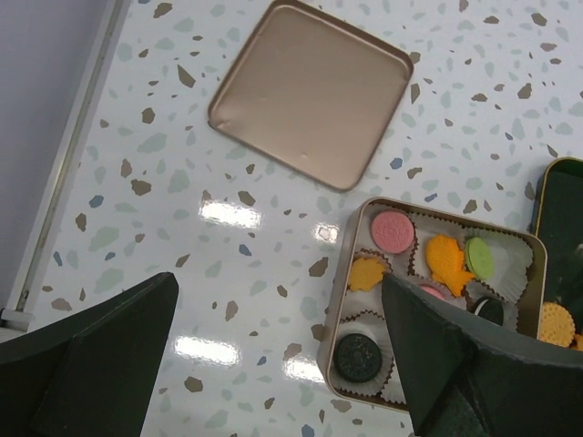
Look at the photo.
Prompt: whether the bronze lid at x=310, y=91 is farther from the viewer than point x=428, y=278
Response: yes

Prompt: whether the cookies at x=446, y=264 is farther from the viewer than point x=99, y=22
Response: no

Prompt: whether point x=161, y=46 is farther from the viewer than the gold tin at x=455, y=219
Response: yes

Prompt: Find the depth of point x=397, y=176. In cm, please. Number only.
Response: 39.6

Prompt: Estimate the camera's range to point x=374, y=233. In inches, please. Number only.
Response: 14.3

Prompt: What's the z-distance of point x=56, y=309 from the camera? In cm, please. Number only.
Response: 35.4

